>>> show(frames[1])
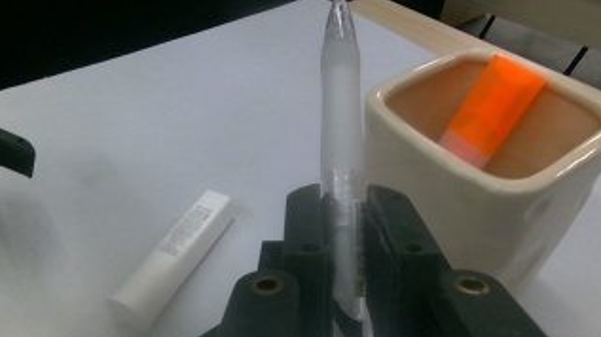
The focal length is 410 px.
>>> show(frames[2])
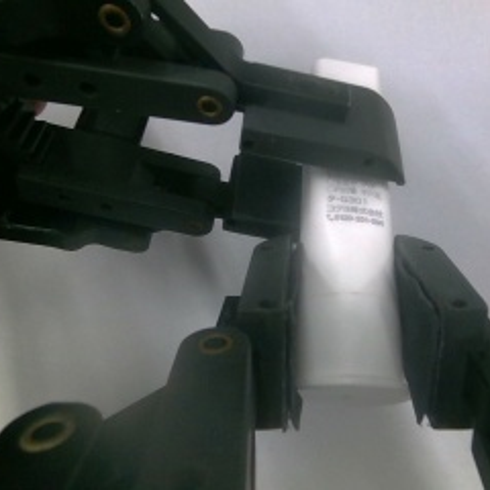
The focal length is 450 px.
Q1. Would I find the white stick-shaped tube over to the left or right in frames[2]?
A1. right

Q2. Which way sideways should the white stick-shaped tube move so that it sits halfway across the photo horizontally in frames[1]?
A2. right

